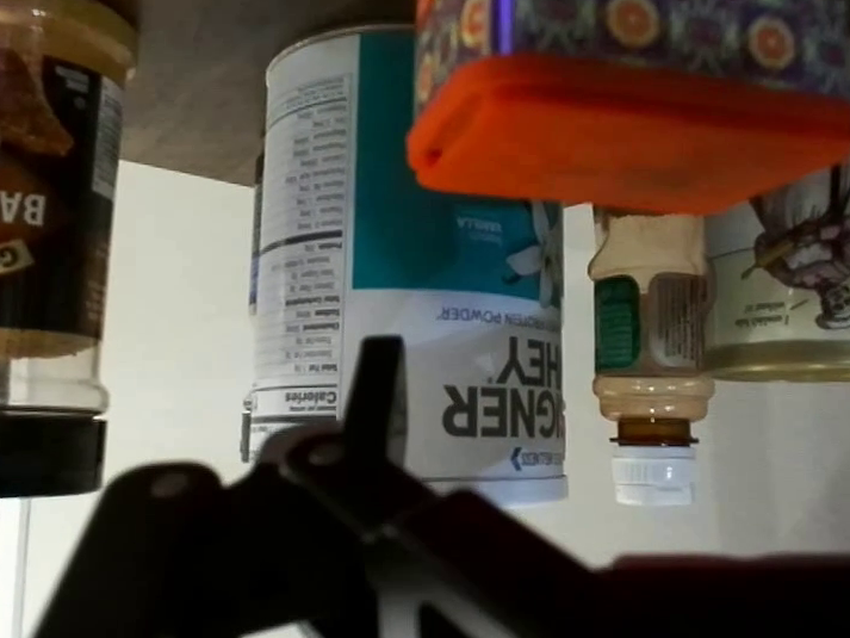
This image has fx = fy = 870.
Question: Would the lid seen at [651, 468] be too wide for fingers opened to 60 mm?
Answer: Nope.

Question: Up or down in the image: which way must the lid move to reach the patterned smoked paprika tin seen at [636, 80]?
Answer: up

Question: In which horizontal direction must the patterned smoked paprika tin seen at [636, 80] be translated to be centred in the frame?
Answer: left

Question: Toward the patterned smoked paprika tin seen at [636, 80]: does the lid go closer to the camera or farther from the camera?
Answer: closer

